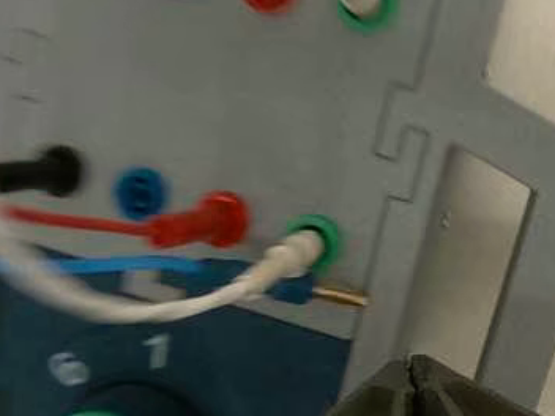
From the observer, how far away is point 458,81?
5.78 inches

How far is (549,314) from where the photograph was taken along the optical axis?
0.146 metres

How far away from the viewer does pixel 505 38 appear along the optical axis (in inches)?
8.75

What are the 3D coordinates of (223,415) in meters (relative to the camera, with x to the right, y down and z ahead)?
(-0.014, 0.055, 0.177)

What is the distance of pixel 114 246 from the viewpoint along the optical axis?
18.1 cm

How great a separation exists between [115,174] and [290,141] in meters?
0.047

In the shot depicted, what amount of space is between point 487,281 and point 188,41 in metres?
0.130

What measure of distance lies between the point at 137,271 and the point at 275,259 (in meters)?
0.054

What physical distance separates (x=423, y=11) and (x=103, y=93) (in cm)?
8.1

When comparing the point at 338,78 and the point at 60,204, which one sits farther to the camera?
the point at 60,204

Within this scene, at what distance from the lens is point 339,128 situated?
0.515 feet

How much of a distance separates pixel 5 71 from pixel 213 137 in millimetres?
59

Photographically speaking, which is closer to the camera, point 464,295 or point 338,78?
point 338,78

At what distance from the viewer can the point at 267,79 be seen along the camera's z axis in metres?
0.161

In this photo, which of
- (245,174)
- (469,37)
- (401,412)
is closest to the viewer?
(401,412)

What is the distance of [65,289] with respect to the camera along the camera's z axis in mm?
187

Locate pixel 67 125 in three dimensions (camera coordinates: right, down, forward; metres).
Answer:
(-0.052, -0.021, 0.181)

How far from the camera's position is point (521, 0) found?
0.719ft

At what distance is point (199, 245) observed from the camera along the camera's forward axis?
0.173 m

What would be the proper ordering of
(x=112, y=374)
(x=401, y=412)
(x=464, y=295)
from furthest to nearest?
(x=464, y=295), (x=112, y=374), (x=401, y=412)

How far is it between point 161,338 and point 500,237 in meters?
0.117

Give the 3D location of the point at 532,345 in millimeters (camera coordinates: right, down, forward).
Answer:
(59, 32, 148)

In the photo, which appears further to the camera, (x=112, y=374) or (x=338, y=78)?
(x=112, y=374)
